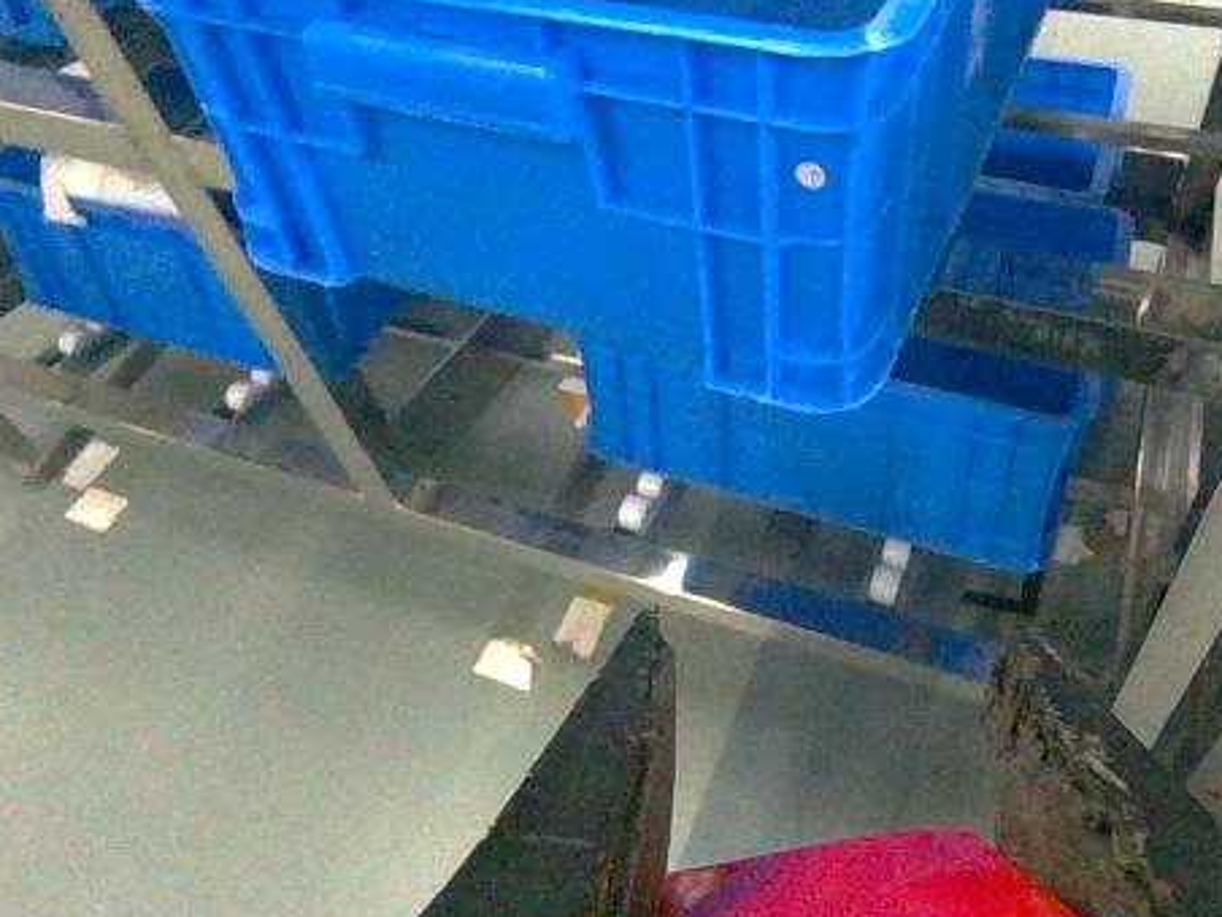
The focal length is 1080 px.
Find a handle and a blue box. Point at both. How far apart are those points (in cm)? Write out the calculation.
Handle: pixel (393, 71), depth ≈ 37.9 cm
Blue box: pixel (639, 58), depth ≈ 35.3 cm
Offset in the image plane ≈ 8.9 cm
Depth offset = 37.9 − 35.3 = 2.6 cm
Total distance = √(offset in the image plane² + depth offset²) = √(8.9² + 2.6²) = 9.3 cm
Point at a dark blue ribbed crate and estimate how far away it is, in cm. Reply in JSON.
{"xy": [958, 461], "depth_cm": 83.2}
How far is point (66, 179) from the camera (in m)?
1.018
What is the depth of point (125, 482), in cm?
134.9
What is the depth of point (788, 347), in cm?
42.2
